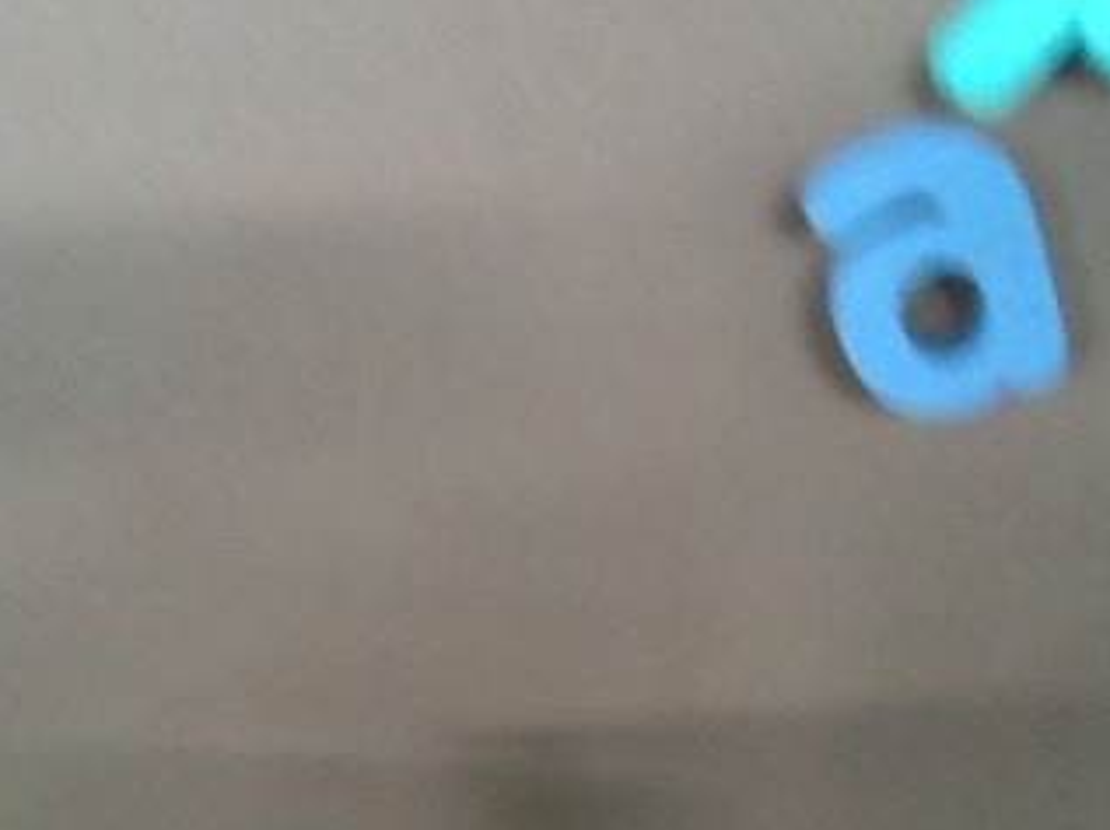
Operator: So how long's the small blue letter seen at (922, 208)?
A. 3.5 cm
B. 1.8 cm
Robot: A. 3.5 cm
Operator: What's the small blue letter seen at (922, 208)'s width?
A. 4.3 cm
B. 2.3 cm
C. 7.8 cm
Robot: B. 2.3 cm
Operator: Checking: how far is the small blue letter seen at (922, 208) from my camera right now?
A. 9.5 cm
B. 6.0 cm
C. 15.2 cm
D. 24.2 cm
Robot: C. 15.2 cm
